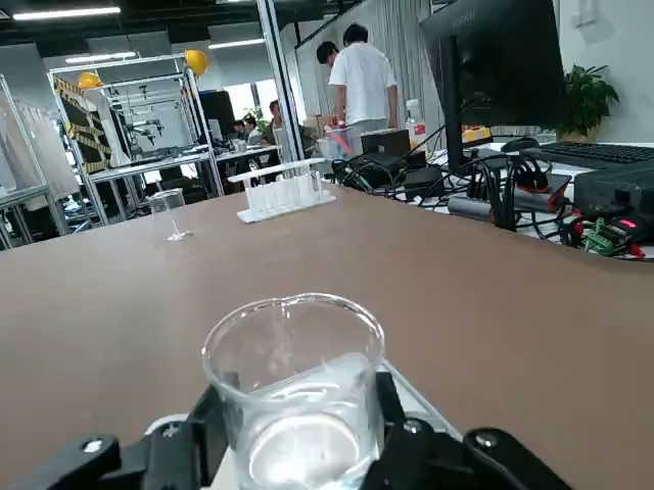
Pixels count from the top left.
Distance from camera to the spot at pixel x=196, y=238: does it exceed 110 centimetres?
no
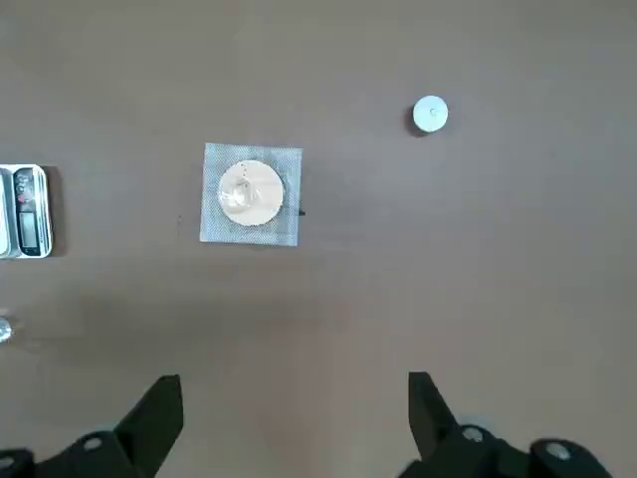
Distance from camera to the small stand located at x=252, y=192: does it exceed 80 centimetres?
no
